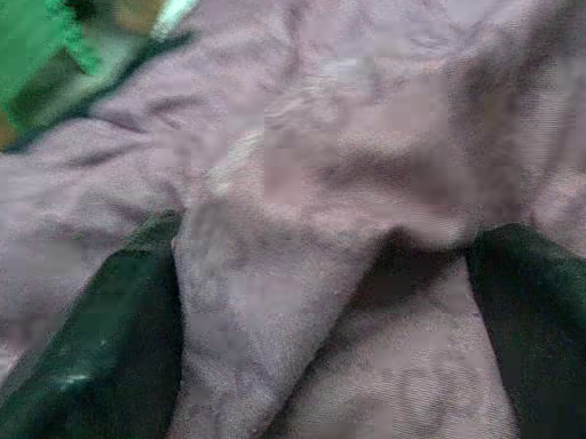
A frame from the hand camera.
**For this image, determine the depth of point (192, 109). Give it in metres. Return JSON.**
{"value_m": 0.144}

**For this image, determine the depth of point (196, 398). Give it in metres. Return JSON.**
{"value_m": 0.075}

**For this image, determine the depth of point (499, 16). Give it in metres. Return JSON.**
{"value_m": 0.084}

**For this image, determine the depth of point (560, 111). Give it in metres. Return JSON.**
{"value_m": 0.099}

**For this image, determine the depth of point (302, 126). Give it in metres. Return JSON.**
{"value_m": 0.076}

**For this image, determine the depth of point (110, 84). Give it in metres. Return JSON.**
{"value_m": 0.169}

